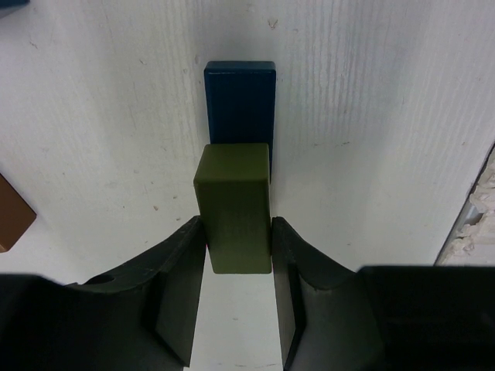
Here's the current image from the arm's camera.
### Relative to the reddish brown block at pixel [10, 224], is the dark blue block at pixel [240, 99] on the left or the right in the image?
right

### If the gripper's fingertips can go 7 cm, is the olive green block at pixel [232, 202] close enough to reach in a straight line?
yep

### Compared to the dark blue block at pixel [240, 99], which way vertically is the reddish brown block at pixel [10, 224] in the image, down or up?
down

